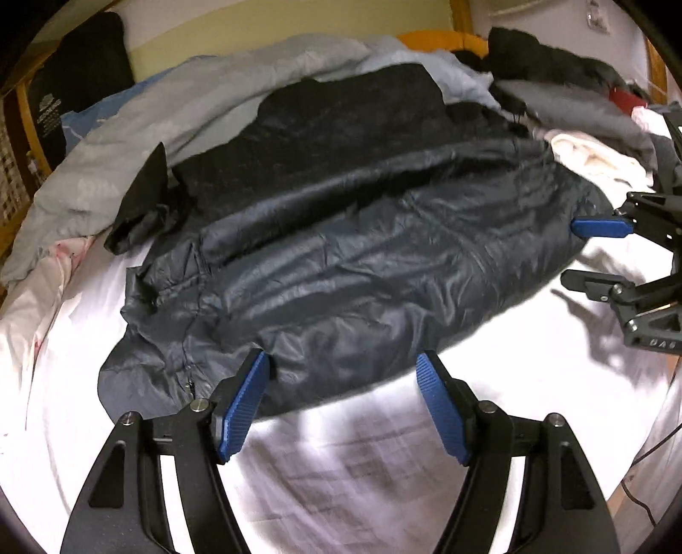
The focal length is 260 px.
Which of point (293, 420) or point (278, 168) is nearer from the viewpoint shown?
point (293, 420)

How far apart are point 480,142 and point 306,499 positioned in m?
0.325

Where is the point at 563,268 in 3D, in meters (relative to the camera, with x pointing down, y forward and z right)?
(-0.012, 0.138, 0.163)

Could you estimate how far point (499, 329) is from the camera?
133 mm

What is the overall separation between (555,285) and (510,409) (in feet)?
0.341

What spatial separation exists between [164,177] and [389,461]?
1.575ft

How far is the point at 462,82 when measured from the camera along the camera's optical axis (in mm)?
461

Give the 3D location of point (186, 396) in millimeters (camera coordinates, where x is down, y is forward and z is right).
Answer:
(58, 111, -80)

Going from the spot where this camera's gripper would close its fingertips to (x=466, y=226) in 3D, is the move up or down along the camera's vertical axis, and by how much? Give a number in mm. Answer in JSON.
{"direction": "up", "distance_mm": 72}

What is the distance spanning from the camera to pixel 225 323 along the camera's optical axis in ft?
0.477

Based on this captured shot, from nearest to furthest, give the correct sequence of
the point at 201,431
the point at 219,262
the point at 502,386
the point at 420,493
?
the point at 201,431, the point at 420,493, the point at 502,386, the point at 219,262

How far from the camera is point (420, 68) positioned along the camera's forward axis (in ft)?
1.134

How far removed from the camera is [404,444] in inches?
4.17

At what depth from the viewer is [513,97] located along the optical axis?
0.821 ft

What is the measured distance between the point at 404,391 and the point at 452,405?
0.053 m

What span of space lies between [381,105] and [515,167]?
0.246 meters

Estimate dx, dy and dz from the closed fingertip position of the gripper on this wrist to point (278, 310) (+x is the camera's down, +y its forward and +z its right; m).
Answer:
(-0.020, 0.011, -0.033)

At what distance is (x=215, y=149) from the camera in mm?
418

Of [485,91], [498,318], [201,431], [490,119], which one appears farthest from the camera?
[485,91]

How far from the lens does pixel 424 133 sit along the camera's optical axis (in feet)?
1.130

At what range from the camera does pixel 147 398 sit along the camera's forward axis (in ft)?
0.373

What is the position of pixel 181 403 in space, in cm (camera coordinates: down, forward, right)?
(6.2, 11.0, -8.3)

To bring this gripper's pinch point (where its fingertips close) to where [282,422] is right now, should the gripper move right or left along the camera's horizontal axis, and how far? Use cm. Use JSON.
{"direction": "left", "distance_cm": 2.9}

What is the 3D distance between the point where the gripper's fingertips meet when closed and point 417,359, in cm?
4.0

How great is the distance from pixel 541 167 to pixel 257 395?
0.347 meters

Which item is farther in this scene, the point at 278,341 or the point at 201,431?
the point at 278,341

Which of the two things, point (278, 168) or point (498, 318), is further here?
point (278, 168)
